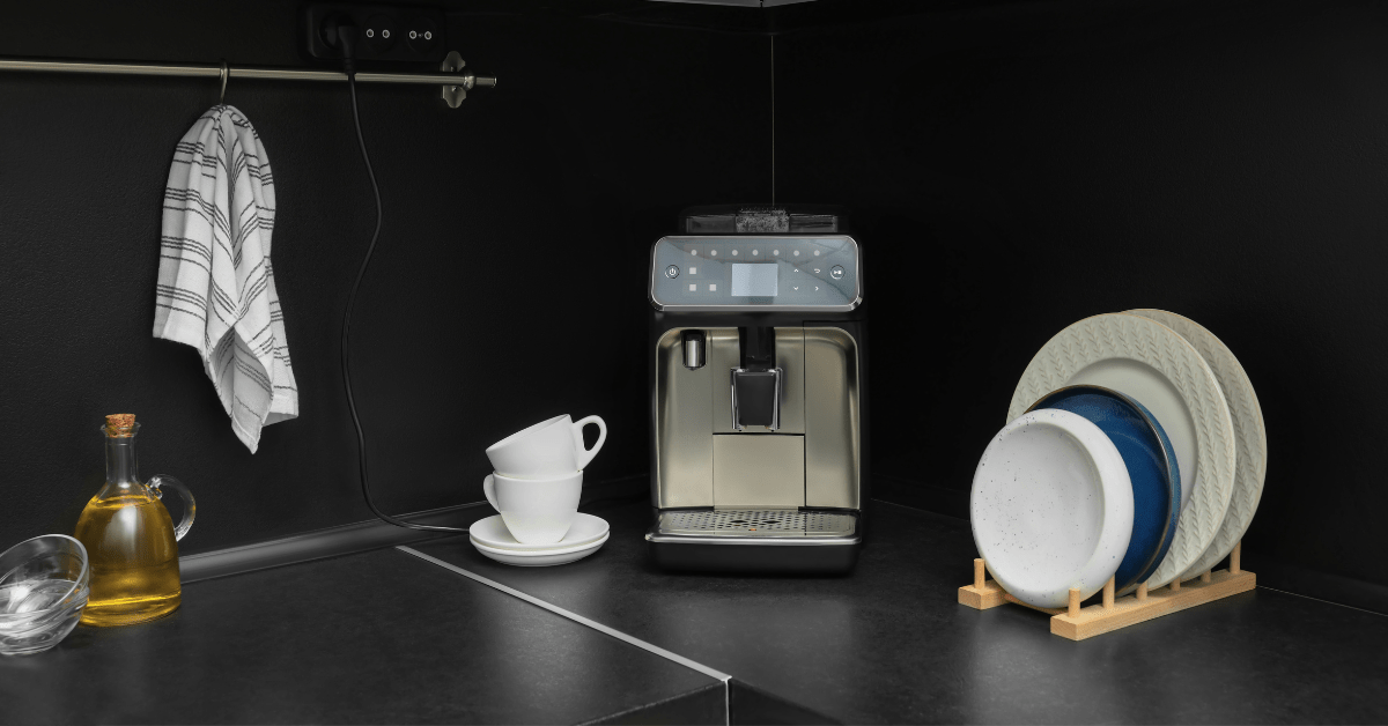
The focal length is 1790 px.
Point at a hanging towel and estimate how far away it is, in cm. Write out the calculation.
Pixel: (227, 269)
Edges: (204, 115), (251, 450)
Size in pixels = √((251 - 204)² + (450 - 115)²) = 338 px
Physical size ≈ 37.3 cm
Distance = focal length × physical size / size in pixels = 1790 × 37.3 / 338 = 197.5 cm
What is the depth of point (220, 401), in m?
2.025
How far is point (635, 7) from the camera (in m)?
2.311
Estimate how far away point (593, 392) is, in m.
2.341
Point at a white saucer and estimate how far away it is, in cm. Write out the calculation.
Pixel: (507, 541)
Edges: (467, 533), (606, 532)
Size in pixels = √((606 - 467)² + (533 - 532)²) = 139 px
Physical size ≈ 16.3 cm
Distance = focal length × physical size / size in pixels = 1790 × 16.3 / 139 = 209.9 cm
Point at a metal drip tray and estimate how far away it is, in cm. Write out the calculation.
Pixel: (757, 526)
Edges: (654, 526), (856, 526)
Size in pixels = 856 - 654 = 202 px
Physical size ≈ 22.6 cm
Distance = focal length × physical size / size in pixels = 1790 × 22.6 / 202 = 200.3 cm
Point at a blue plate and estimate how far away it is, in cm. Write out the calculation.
Pixel: (1143, 472)
Edges: (1098, 386), (1161, 558)
Size in pixels = √((1161 - 1098)² + (558 - 386)²) = 183 px
Physical size ≈ 18.7 cm
Distance = focal length × physical size / size in pixels = 1790 × 18.7 / 183 = 182.9 cm
